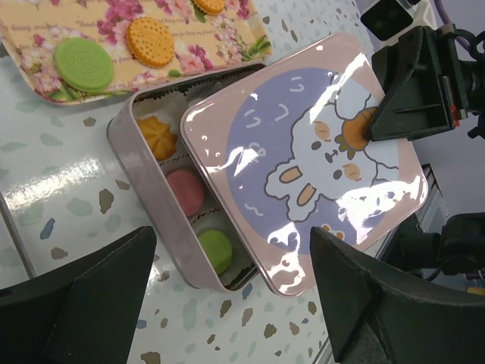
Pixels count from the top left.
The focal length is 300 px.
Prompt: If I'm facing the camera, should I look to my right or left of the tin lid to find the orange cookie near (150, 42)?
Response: right

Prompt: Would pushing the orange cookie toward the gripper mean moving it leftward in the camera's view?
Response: no

